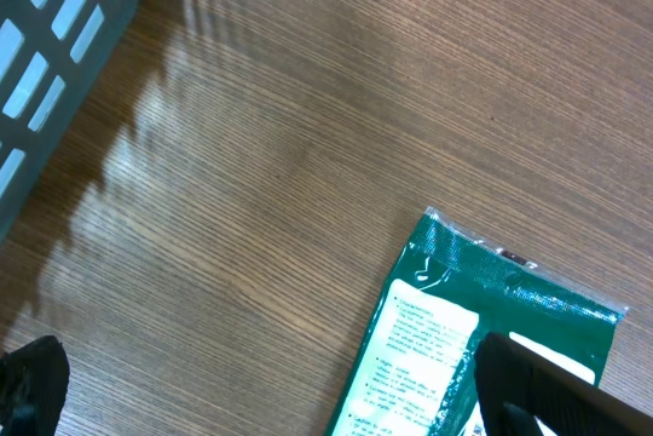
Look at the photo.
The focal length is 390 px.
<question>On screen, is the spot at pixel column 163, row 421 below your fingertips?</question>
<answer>Yes.</answer>
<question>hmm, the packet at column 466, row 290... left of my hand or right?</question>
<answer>Pretty sure it's right.</answer>
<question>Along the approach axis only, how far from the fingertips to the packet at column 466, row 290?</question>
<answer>11.8 cm along the approach axis.</answer>
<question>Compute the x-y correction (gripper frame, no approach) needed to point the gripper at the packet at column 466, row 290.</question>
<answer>The gripper should go 11.5 cm to the right and 6.7 cm down.</answer>
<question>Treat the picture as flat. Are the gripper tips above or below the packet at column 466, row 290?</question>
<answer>The gripper tips appear below the packet at column 466, row 290 in the picture.</answer>
